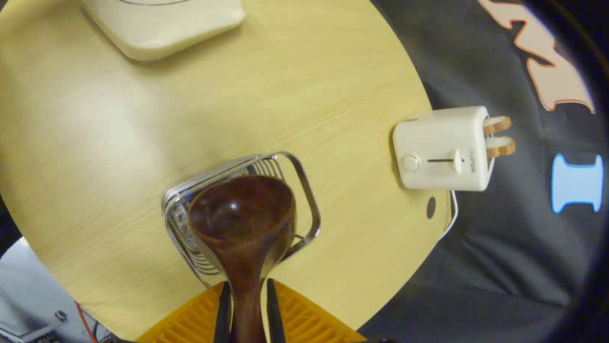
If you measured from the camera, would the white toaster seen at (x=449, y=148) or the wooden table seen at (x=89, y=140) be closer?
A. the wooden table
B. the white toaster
A
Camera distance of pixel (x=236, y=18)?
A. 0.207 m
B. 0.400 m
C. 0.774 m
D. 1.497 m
A
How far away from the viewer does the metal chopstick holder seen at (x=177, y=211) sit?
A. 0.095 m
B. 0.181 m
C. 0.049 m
B
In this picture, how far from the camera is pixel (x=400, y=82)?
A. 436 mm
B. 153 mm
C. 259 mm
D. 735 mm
A
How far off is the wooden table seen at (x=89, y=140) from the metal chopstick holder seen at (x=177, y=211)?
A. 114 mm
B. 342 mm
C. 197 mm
A
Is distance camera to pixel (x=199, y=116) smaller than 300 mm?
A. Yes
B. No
A
